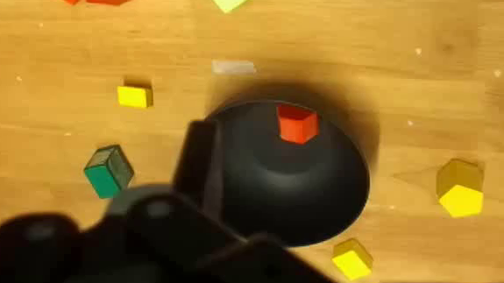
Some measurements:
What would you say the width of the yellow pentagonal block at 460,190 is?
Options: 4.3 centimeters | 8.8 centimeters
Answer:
4.3 centimeters
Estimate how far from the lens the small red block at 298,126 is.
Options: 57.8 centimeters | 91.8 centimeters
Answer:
57.8 centimeters
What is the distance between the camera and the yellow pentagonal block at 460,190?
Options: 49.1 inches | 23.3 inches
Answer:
23.3 inches
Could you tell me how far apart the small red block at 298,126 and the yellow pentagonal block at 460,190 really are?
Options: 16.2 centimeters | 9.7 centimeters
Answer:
16.2 centimeters
